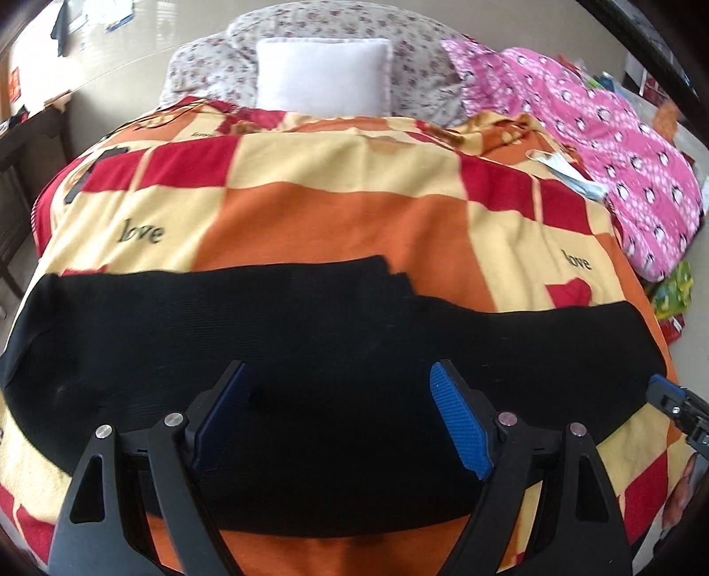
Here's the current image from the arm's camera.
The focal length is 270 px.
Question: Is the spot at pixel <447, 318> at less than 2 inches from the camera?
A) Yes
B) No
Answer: B)

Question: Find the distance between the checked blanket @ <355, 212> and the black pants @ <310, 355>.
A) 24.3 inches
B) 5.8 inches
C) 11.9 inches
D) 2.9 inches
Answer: B)

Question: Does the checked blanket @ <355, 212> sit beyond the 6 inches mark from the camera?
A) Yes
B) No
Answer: A)

